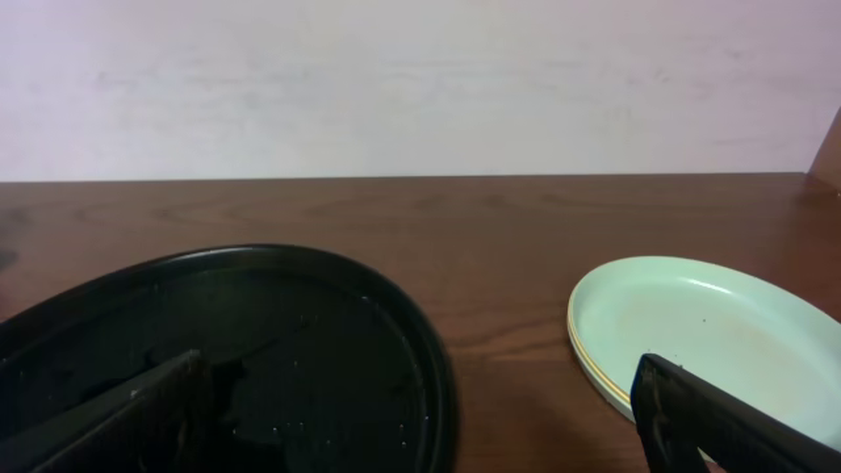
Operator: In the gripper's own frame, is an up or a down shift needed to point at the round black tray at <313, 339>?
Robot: Down
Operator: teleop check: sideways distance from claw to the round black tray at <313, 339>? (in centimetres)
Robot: Left: 8.5 cm
